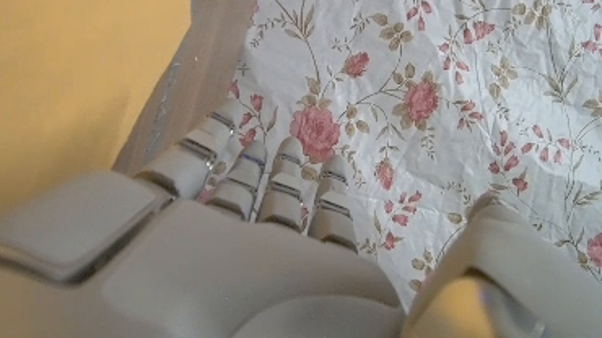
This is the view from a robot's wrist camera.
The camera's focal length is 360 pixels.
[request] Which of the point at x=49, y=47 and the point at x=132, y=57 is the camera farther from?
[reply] point at x=132, y=57
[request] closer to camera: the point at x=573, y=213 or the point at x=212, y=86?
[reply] point at x=212, y=86
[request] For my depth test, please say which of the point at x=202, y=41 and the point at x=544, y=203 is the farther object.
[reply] point at x=544, y=203
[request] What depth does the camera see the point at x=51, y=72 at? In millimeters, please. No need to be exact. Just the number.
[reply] 138
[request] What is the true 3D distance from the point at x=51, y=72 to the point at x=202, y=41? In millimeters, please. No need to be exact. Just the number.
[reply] 205
